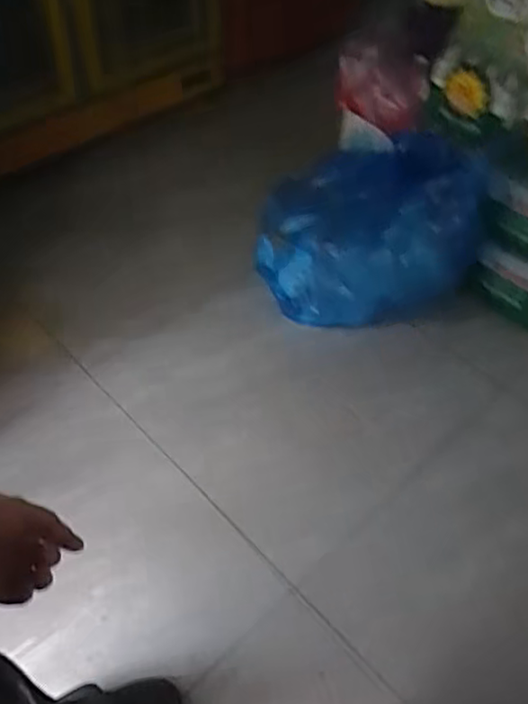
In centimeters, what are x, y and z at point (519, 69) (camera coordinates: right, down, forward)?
(64.7, -71.4, 160.6)

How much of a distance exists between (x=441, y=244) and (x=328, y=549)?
2.638ft

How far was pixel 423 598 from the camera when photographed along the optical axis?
1.358 metres

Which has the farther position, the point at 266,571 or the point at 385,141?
the point at 385,141

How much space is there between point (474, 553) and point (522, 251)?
32.93 inches

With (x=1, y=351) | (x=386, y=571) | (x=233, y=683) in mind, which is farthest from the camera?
(x=1, y=351)

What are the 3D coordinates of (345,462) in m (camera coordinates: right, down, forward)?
(0.199, 0.268, 1.538)

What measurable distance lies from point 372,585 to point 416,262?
31.61 inches

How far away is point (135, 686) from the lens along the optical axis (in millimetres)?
1204

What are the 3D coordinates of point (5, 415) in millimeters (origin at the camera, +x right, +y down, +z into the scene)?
(-649, 159, 1567)

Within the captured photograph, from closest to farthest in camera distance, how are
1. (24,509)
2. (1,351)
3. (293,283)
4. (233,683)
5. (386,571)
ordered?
(24,509) < (233,683) < (386,571) < (1,351) < (293,283)

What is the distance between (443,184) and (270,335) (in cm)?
60.2

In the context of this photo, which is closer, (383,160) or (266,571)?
(266,571)

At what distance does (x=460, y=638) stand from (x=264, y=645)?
0.403 meters

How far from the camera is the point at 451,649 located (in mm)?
1293

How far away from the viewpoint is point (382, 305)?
5.731 feet

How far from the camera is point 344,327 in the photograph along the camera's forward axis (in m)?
1.802

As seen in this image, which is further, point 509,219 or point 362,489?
point 509,219

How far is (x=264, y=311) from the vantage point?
185.7 cm

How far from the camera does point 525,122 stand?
158.8 cm

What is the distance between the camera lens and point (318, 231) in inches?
68.40

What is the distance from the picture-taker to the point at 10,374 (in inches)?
62.11

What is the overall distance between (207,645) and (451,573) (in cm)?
55.2
